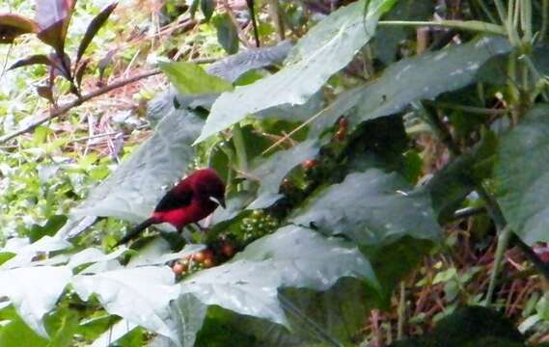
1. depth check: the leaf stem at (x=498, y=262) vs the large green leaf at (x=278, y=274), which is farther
The leaf stem
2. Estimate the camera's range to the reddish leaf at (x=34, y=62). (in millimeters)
About 2859 mm
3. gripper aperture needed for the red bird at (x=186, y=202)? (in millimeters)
About 64 mm
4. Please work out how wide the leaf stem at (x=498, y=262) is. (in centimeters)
About 1.2 cm
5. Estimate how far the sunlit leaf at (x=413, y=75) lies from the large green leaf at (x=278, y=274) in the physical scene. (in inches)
About 17.0 in
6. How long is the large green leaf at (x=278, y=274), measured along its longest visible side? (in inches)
About 9.3 in
